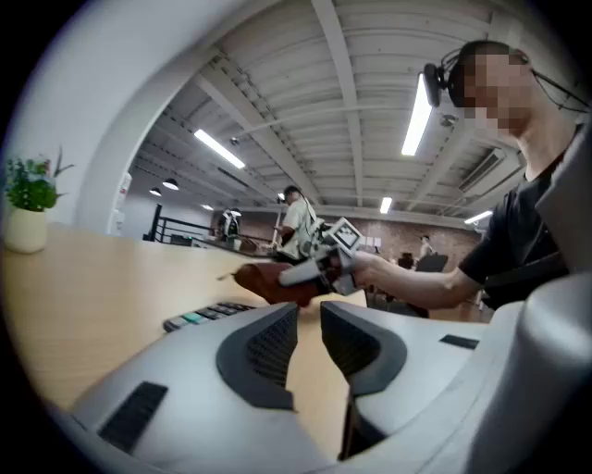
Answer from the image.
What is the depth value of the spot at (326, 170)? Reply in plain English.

About 3.50 metres from the camera.

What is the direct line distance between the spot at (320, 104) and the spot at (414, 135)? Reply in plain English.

approx 1.42 metres

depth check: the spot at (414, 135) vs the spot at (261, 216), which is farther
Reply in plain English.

The spot at (261, 216) is more distant.

